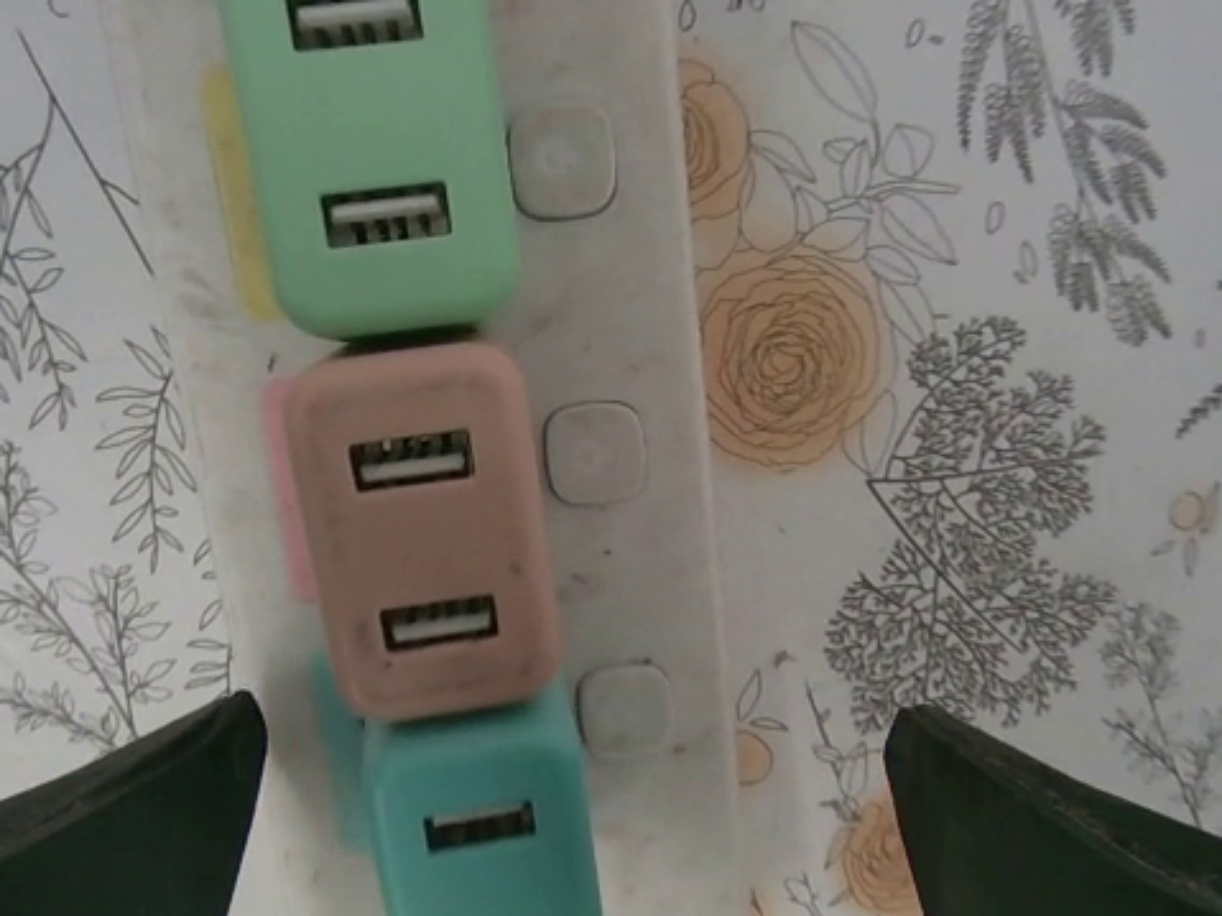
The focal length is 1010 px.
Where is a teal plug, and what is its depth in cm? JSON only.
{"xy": [491, 866], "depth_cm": 11.6}
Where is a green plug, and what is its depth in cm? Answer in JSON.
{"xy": [389, 164], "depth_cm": 9.9}
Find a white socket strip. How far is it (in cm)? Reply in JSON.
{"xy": [626, 292], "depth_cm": 13.5}
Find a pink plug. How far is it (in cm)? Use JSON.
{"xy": [414, 534], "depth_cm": 10.8}
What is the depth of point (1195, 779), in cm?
21.6
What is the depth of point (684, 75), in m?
0.170
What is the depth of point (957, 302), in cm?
18.5
